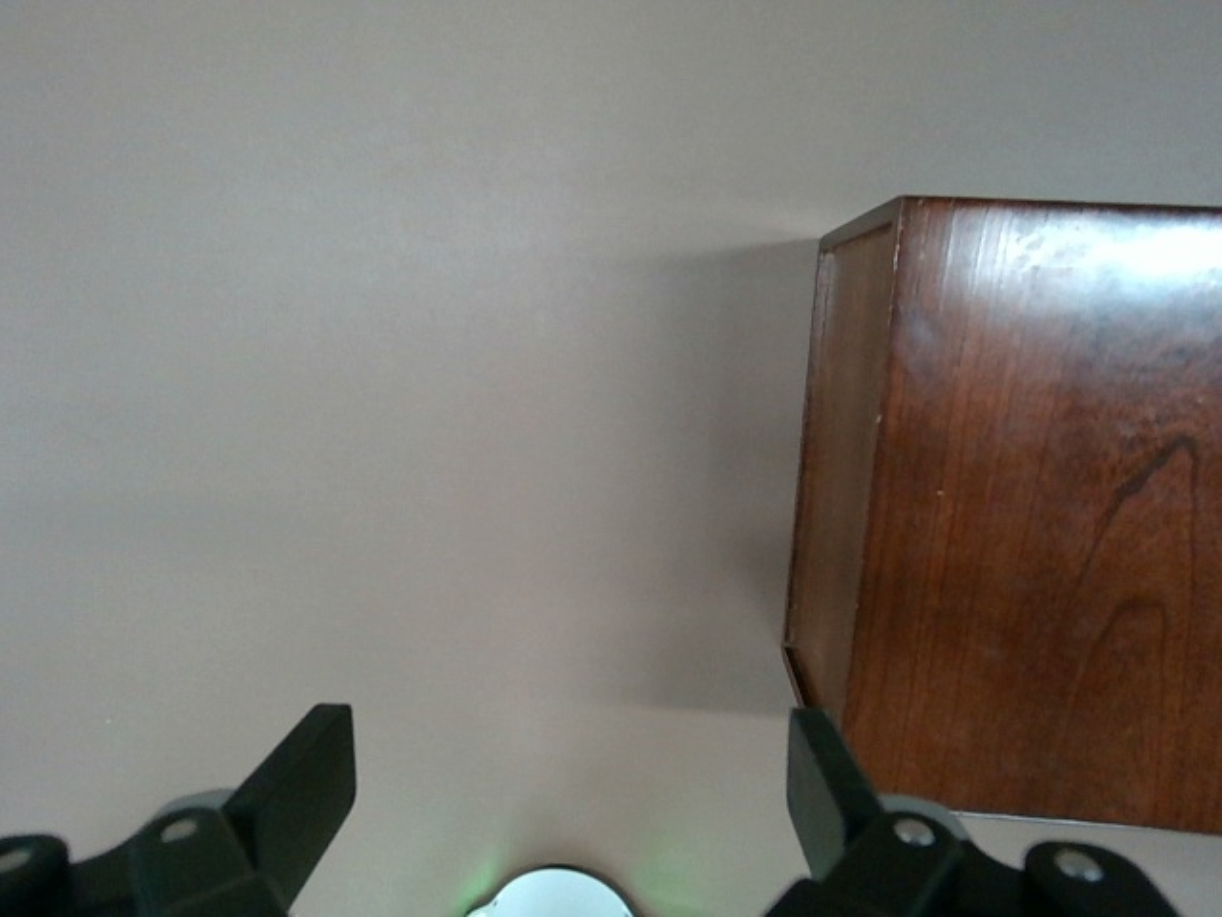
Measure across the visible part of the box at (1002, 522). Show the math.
Real size ≈ 33.9 cm
Endpoints: (1002, 201), (1002, 810)
Size in pixels = 810 - 201 = 609 px
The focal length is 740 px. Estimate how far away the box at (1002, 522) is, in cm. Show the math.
Depth = focal length · real size / size in pixels = 740 · 33.9 / 609 = 41.2 cm
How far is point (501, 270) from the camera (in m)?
0.60
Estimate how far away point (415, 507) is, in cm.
64.2
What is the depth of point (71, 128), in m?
0.60
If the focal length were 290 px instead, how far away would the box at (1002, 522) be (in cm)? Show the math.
Depth = focal length · real size / size in pixels = 290 · 33.9 / 609 = 16.1 cm
